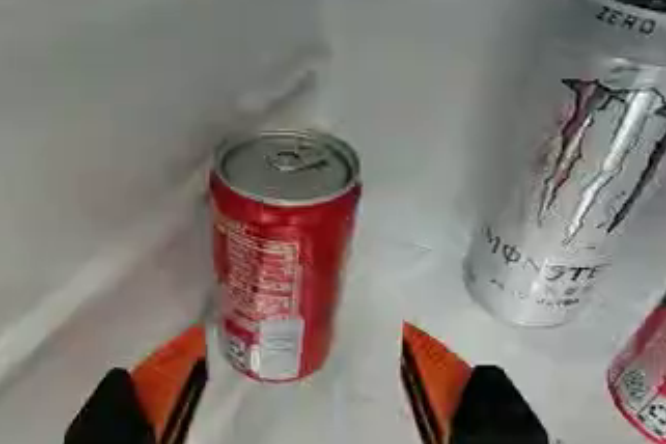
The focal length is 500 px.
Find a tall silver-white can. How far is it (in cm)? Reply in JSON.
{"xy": [602, 164], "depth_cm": 19.5}
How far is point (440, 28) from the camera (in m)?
0.255
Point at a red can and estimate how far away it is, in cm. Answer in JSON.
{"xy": [285, 260], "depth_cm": 17.7}
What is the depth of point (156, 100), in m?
0.164
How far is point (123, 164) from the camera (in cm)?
15.8
